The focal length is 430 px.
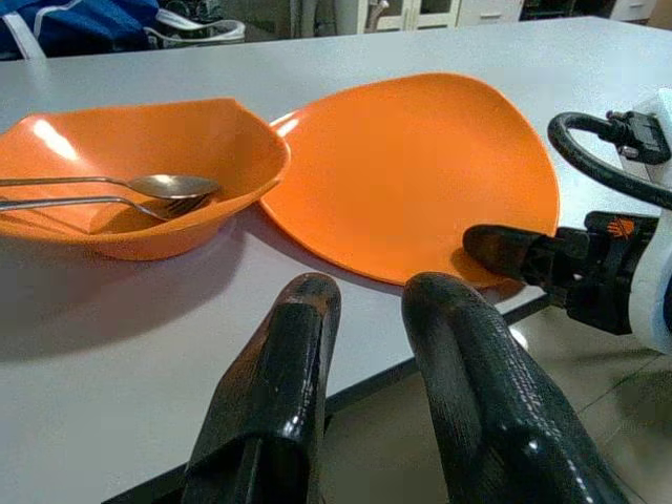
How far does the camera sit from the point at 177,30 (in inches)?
31.81

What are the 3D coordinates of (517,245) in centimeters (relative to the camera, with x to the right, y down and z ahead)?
(10.4, -0.4, 25.0)

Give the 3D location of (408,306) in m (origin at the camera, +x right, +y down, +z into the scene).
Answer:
(0.016, 0.012, 0.096)

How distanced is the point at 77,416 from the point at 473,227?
0.244 meters

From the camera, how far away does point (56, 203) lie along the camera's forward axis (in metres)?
0.241

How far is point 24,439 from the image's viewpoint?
18.7cm

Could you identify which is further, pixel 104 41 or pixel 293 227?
pixel 104 41

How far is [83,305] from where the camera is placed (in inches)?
9.88

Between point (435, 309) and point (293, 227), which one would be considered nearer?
point (435, 309)

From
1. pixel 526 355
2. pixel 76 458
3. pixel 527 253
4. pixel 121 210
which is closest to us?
pixel 526 355

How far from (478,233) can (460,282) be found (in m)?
0.200

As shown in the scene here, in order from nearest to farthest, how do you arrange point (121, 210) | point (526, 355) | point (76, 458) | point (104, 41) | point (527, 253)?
point (526, 355), point (76, 458), point (527, 253), point (121, 210), point (104, 41)

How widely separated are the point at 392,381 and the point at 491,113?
0.854ft

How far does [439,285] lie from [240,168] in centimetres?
27.5

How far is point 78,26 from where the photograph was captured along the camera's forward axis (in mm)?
677

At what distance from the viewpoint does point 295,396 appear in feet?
0.198

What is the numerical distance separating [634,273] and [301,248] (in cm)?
19.2

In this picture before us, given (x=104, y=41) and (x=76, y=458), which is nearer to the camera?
(x=76, y=458)

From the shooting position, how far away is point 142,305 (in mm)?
253

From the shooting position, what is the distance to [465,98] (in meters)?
0.384

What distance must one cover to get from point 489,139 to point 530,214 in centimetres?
8.9

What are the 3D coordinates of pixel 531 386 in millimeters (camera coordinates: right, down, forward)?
(27, 19, 61)

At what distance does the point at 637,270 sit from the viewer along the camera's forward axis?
196 millimetres
